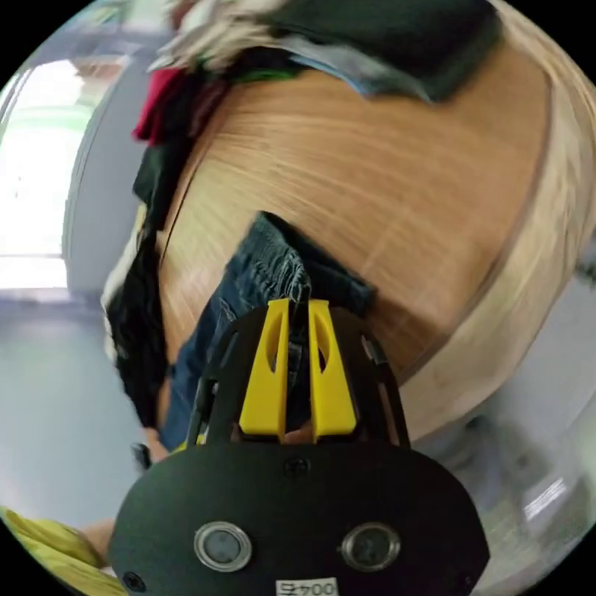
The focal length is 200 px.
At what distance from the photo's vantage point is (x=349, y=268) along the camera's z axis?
23.9 centimetres

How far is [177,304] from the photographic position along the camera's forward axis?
55.5 cm

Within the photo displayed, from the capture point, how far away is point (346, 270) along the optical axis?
239 millimetres

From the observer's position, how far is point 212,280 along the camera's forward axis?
1.341 ft
